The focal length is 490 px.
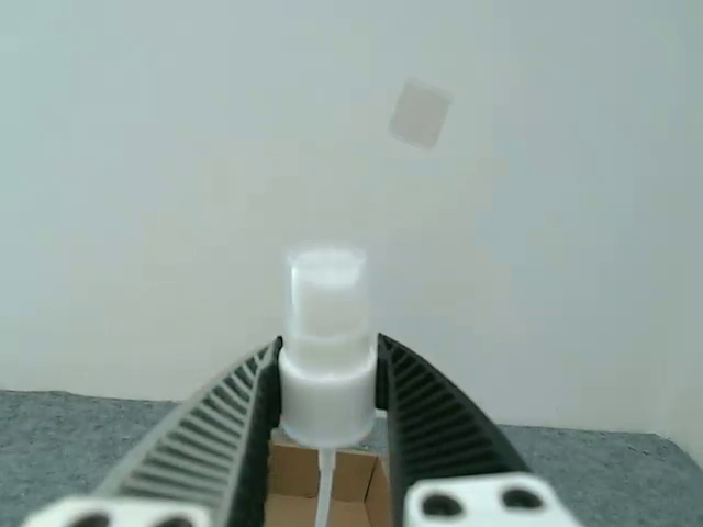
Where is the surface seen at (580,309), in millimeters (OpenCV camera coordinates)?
(315, 59, 676)

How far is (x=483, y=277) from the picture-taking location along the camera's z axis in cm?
62.0

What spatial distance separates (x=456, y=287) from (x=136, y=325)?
371 mm

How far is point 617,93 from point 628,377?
41.1 cm

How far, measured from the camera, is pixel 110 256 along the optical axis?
0.499 m

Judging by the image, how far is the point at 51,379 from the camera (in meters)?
0.519

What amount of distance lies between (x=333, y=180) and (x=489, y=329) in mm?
290

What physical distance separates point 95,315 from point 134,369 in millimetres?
73

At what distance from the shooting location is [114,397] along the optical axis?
21.22 inches

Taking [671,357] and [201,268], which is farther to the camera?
[671,357]

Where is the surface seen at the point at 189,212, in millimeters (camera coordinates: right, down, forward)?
(-163, -55, 505)

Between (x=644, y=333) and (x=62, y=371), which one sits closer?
(x=62, y=371)

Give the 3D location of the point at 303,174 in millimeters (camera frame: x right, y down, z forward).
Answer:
(-49, -97, 523)

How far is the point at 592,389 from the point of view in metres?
0.728

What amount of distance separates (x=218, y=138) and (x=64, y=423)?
0.314 meters

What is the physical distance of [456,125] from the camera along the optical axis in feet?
1.804

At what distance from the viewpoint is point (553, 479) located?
0.595 metres

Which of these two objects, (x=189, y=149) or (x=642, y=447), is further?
(x=642, y=447)

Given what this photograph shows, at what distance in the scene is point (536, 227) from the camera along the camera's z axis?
61.8cm

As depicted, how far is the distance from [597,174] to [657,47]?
157 millimetres

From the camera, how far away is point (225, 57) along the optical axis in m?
0.471
